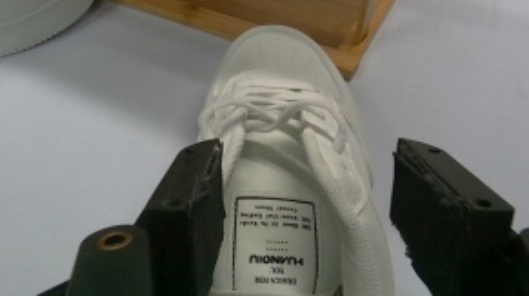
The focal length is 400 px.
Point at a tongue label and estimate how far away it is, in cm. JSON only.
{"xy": [275, 222], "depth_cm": 16.8}
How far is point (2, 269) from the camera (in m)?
0.23
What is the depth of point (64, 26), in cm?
35.4
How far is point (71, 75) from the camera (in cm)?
32.6
